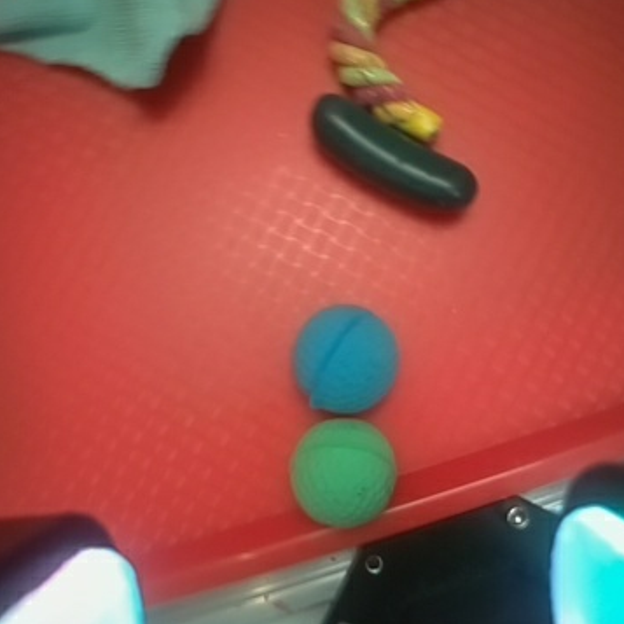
the green ball at (341,472) - width: 38 millimetres
the blue ball at (345,357) distance from viewpoint: 206 millimetres
the blue ball at (345,357) physical width: 38 millimetres
